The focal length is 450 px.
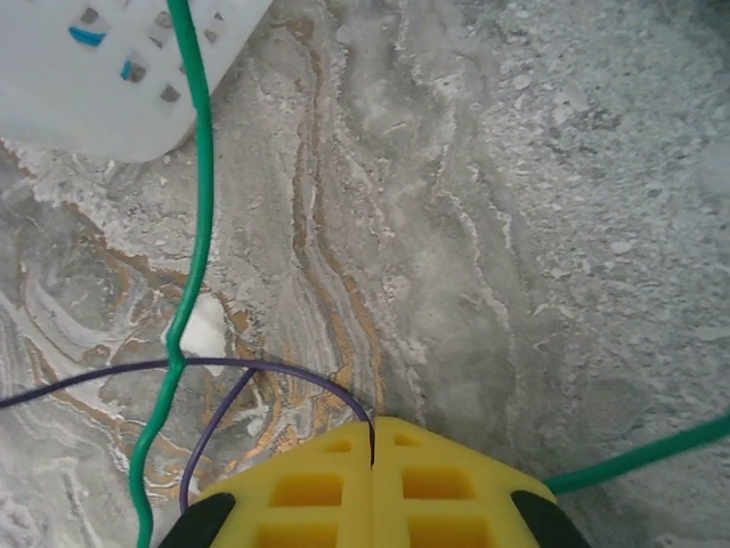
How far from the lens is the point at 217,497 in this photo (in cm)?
6.3

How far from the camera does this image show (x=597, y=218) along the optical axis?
0.312 ft

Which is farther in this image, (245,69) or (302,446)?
(245,69)

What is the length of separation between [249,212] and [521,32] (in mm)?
83

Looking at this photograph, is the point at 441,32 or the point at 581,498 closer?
the point at 581,498

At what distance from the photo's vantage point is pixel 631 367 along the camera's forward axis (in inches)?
3.43

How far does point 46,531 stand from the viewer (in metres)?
0.116

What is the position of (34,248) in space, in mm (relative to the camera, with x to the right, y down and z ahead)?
(-105, -8, 139)

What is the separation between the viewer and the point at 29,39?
0.071 m

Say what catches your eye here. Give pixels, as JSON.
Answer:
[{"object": "purple cable", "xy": [285, 371]}]

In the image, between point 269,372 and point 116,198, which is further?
point 116,198

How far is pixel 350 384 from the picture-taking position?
0.335 feet

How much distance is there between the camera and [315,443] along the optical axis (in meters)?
0.080

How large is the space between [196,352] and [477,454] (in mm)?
75

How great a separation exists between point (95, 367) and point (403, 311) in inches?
3.47

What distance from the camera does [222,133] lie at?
0.419 ft

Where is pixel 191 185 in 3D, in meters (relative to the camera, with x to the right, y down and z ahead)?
(-0.050, -0.025, 0.127)

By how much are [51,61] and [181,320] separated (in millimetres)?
62
